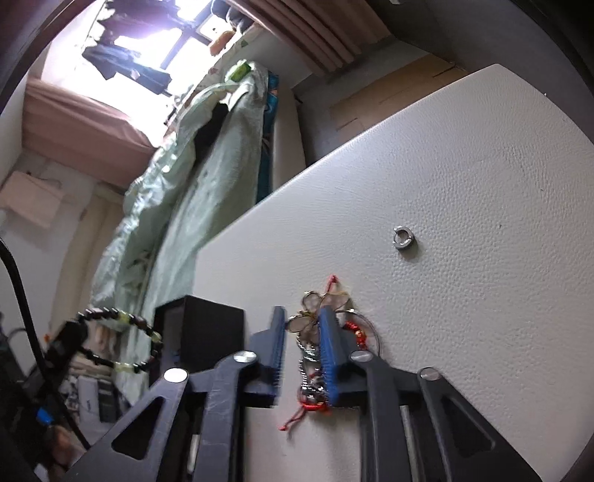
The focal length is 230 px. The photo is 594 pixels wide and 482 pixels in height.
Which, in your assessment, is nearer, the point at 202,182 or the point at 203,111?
the point at 202,182

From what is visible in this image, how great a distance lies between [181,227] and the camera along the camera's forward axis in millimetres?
473

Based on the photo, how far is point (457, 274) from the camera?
0.303 feet

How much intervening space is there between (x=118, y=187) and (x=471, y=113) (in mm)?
2628

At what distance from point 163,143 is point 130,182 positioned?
2.115 ft

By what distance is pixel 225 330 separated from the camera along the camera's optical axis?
7.02 inches

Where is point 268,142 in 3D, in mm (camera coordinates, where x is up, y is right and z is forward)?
(385, -106, 711)

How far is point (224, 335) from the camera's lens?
0.176m

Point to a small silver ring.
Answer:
[401,239]

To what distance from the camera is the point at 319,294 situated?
0.147m

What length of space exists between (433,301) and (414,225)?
4.4 centimetres

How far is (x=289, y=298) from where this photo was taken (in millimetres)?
167

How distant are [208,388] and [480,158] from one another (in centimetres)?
17.2

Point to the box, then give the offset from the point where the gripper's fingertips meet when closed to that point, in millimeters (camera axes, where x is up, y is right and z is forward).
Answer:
(201, 334), offset (-25, -78, 31)

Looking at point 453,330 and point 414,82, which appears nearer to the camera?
point 453,330

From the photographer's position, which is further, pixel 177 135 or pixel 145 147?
pixel 145 147

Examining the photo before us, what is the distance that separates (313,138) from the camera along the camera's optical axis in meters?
1.026

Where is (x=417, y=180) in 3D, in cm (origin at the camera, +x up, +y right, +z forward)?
(4.6, 7.2, 12.2)

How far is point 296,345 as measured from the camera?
147 millimetres
